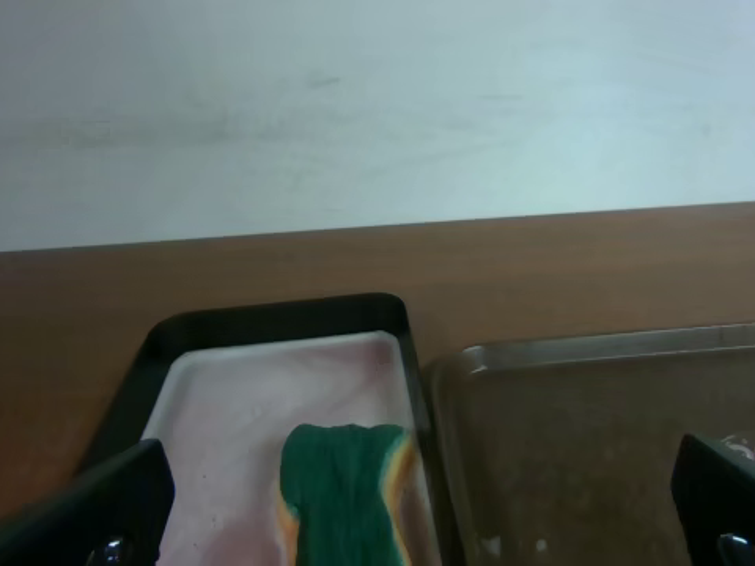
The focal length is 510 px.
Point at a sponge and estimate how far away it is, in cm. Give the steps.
Location: (346, 463)
Endpoints: (279, 495), (400, 495)
Size in the image = 400 - 279 = 121 px
Physical size ≈ 6.0 cm
Depth = focal length · physical size / size in the image = 510 · 6.0 / 121 = 25.3 cm
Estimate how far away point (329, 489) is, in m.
0.251
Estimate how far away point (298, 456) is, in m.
0.269
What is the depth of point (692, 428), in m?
0.322
